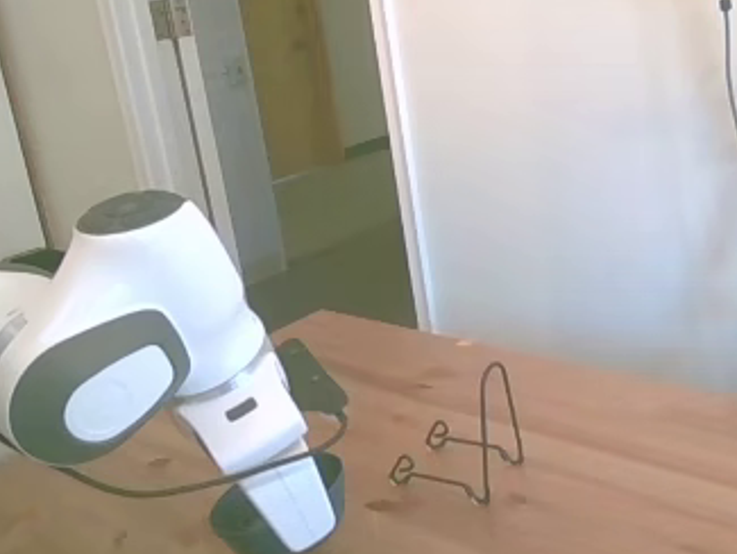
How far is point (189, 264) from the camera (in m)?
0.575
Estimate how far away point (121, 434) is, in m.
0.546
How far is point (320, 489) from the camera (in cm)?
61.5
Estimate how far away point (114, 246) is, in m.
0.550
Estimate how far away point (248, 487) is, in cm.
59.6
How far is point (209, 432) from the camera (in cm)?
60.0
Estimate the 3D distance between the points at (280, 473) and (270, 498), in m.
0.017
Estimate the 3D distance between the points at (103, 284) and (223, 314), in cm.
8.3
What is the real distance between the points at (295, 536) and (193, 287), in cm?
18.9
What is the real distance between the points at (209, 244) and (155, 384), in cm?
9.7
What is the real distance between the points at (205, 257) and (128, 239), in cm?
5.2
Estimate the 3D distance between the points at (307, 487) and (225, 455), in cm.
6.2
